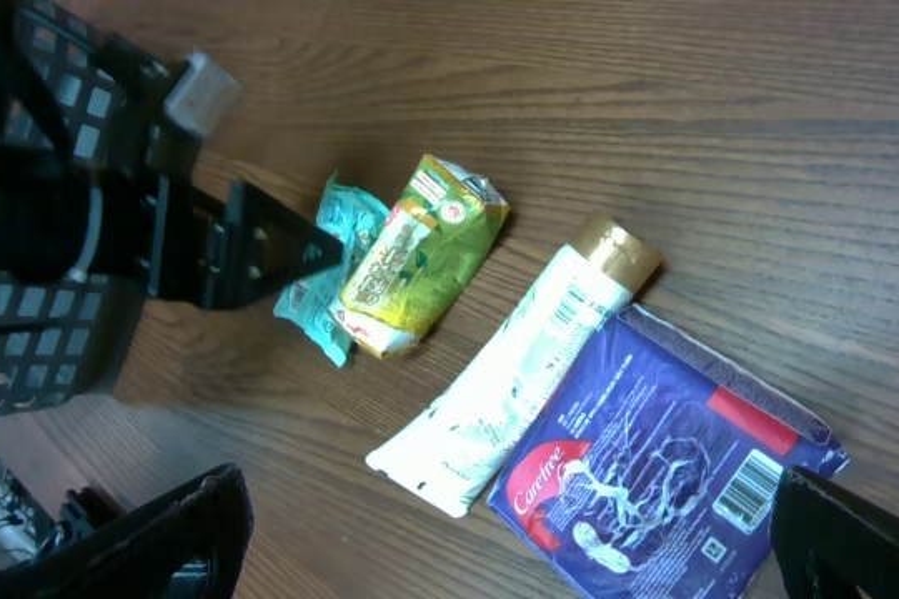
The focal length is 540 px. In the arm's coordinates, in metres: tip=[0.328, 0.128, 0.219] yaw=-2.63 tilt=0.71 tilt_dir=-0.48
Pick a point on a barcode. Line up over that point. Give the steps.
Barcode: pixel (743, 501)
Spot straight below the gripper: (669, 423)
Gap right in the picture: about 0.029 m
Gap up in the picture: about -0.032 m
Picture right, in the arm's axes = (cos(yaw), sin(yaw)) = (cos(-2.63), sin(-2.63)) = (-0.872, -0.490)
Picture up, in the arm's axes = (-sin(yaw), cos(yaw)) = (0.490, -0.872)
Move = gap right * picture right + gap up * picture up = 0.029 * (-0.872, -0.490) + (-0.032) * (0.490, -0.872) = (-0.041, 0.014) m
Goal = tip + move = (0.328, 0.128) + (-0.041, 0.014) = (0.287, 0.142) m
Length of the move = sqrt((-0.041)^2 + 0.014^2) = 0.043 m
Lined up already (within 0.02 m)? 0.043 >= 0.02, so no
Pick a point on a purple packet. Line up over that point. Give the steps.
Purple packet: pixel (655, 451)
Spot straight below the gripper: (669, 423)
Gap right in the picture: about -0.007 m
Gap up in the picture: about -0.013 m
Picture right, in the arm's axes = (cos(yaw), sin(yaw)) = (cos(-2.63), sin(-2.63)) = (-0.872, -0.490)
Picture up, in the arm's axes = (-sin(yaw), cos(yaw)) = (0.490, -0.872)
Move = gap right * picture right + gap up * picture up = -0.007 * (-0.872, -0.490) + (-0.013) * (0.490, -0.872) = (0.000, 0.015) m
Goal = tip + move = (0.328, 0.128) + (0.000, 0.015) = (0.328, 0.143) m
Length of the move = sqrt(0.000^2 + 0.015^2) = 0.015 m
Lined up already (within 0.02 m)? 0.015 < 0.02, so yes
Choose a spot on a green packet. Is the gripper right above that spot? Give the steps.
Green packet: pixel (352, 215)
Spot straight below the gripper: (669, 423)
Gap right in the picture: about -0.227 m
Gap up in the picture: about 0.138 m
Picture right, in the arm's axes = (cos(yaw), sin(yaw)) = (cos(-2.63), sin(-2.63)) = (-0.872, -0.490)
Picture up, in the arm's axes = (-sin(yaw), cos(yaw)) = (0.490, -0.872)
Move = gap right * picture right + gap up * picture up = -0.227 * (-0.872, -0.490) + 0.138 * (0.490, -0.872) = (0.266, -0.009) m
Goal = tip + move = (0.328, 0.128) + (0.266, -0.009) = (0.594, 0.119) m
Length of the move = sqrt(0.266^2 + (-0.009)^2) = 0.266 m
Lined up (within 0.02 m)? 0.266 >= 0.02, so no
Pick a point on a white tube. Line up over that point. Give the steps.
White tube: pixel (440, 458)
Spot straight below the gripper: (669, 423)
Gap right in the picture: about -0.135 m
Gap up in the picture: about -0.026 m
Picture right, in the arm's axes = (cos(yaw), sin(yaw)) = (cos(-2.63), sin(-2.63)) = (-0.872, -0.490)
Picture up, in the arm's axes = (-sin(yaw), cos(yaw)) = (0.490, -0.872)
Move = gap right * picture right + gap up * picture up = -0.135 * (-0.872, -0.490) + (-0.026) * (0.490, -0.872) = (0.105, 0.089) m
Goal = tip + move = (0.328, 0.128) + (0.105, 0.089) = (0.433, 0.217) m
Length of the move = sqrt(0.105^2 + 0.089^2) = 0.138 m
Lined up already (within 0.02 m)? 0.138 >= 0.02, so no
